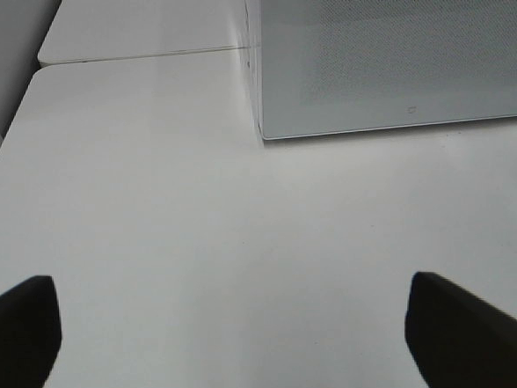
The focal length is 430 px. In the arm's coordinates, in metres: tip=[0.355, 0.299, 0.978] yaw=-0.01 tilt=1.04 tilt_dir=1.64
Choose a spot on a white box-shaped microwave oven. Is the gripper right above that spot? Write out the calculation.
White box-shaped microwave oven: at (338, 66)
Where the gripper would land: below the picture
Offset right in the picture ~ 0.090 m
Offset up in the picture ~ 0.324 m
Picture right, in the arm's axes = (cos(yaw), sin(yaw)) = (cos(-0.01), sin(-0.01)) = (1.000, -0.010)
Picture up, in the arm's axes = (-sin(yaw), cos(yaw)) = (0.010, 1.000)
Move = offset right * picture right + offset up * picture up = 0.090 * (1.000, -0.010) + 0.324 * (0.010, 1.000) = (0.093, 0.323) m
Goal = tip + move = (0.355, 0.299) + (0.093, 0.323) = (0.448, 0.622) m
Distance to move = sqrt(0.093**2 + 0.323**2) = 0.336 m
Lined up (within 0.02 m)? 0.336 >= 0.02, so no
